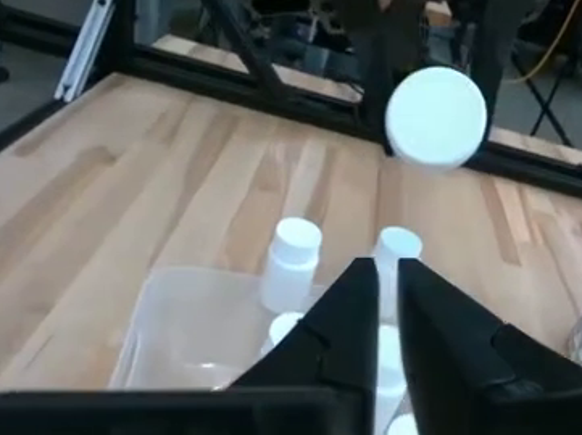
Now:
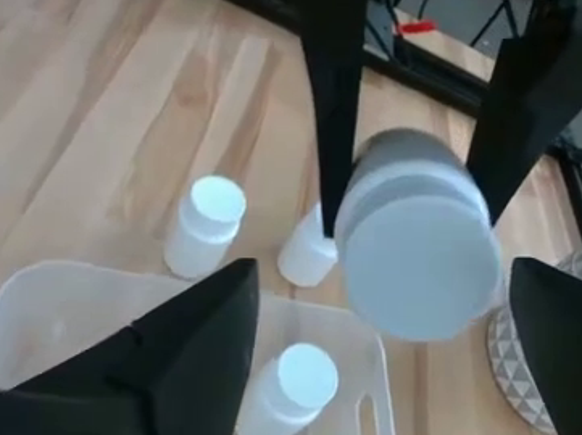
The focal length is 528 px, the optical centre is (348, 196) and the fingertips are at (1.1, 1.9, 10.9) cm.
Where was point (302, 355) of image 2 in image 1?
[387, 333]
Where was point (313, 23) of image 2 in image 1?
[351, 17]
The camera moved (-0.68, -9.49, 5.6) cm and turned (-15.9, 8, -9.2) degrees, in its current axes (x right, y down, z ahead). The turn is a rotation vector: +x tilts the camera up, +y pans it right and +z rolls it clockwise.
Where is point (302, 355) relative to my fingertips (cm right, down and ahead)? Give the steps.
Match in image 1: (387, 333)
Lens distortion: small
Corrected for the turn = (387, 333) rotated by (15.9, -8, 9.2) degrees = (303, 182)
Disparity in y = 182 - 355 = -173 px
Pixels from centre = 182 - 196 = -14 px
Depth = (focal length * move down - pixels from centre * move ahead) / disparity = (528 * (-9.49) - (-14) * 5.6) / (-173) = (-5010.72 - (-78.4)) / (-173) = -4932.32 / (-173) = 28.5 cm
Right of the camera = (x - centre x) * depth / focal length = (302 - 348) * 28.5 / 528 = -2.5 cm
Down from the camera = (y - centre y) * depth / focal length = (355 - 196) * 28.5 / 528 = 8.6 cm
From the fingertips = (right, down, depth) - fingertips = (-2.5, 8.6, 28.5) - (1.1, 1.9, 10.9) = (-3.6, 6.7, 17.6) cm
Between the fingers? no
